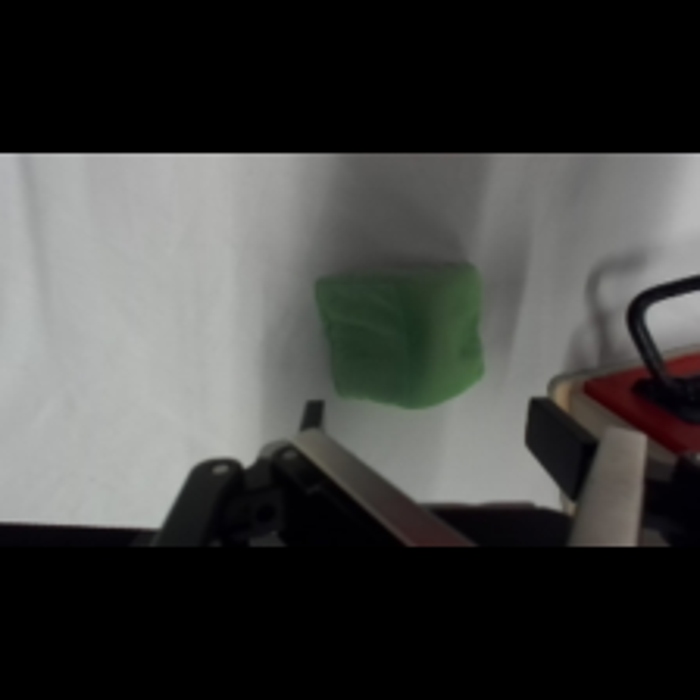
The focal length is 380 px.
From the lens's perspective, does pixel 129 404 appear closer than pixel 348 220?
No

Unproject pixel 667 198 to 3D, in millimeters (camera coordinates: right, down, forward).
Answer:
(190, -94, 228)

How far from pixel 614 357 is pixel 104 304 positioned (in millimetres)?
337

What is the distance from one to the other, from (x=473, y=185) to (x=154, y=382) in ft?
0.785

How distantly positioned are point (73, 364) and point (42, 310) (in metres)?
0.038

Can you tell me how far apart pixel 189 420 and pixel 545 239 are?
0.862 ft

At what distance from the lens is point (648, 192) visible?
22.6cm

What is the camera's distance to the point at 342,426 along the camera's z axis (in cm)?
26.8

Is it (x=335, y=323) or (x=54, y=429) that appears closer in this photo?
(x=335, y=323)

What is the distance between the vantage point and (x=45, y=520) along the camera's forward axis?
285 millimetres

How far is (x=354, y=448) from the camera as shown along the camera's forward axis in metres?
0.274

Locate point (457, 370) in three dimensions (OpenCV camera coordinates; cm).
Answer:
(6.4, 0.9, 22.7)

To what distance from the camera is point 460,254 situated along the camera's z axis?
0.771ft

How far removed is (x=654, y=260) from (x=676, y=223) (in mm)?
24

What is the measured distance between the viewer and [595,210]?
0.229 metres

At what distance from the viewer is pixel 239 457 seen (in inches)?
10.78

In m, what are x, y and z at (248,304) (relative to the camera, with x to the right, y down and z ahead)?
(-0.066, -0.032, 0.241)

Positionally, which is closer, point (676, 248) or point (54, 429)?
point (676, 248)

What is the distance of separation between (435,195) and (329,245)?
0.229 feet

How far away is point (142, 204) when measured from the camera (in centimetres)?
22.2

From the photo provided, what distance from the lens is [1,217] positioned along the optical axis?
8.75 inches
